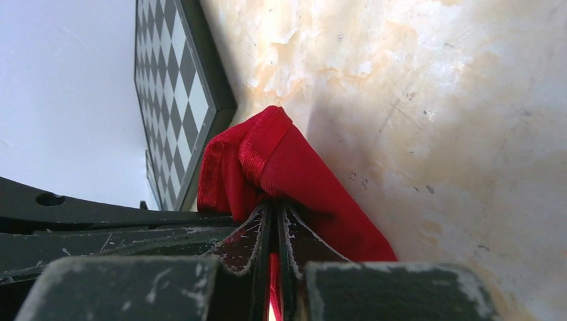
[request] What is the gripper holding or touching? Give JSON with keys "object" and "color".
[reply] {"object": "folded fabric", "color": "red"}
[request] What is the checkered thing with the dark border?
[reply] It is a flat board or panel with a grey and white checkered pattern, like a calibration board.
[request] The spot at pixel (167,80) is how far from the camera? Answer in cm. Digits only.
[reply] 31.0
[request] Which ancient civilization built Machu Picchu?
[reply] The Inca
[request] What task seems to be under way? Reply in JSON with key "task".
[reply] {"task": "picking up or moving a piece of cloth"}
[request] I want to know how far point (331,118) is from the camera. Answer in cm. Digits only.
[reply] 13.2
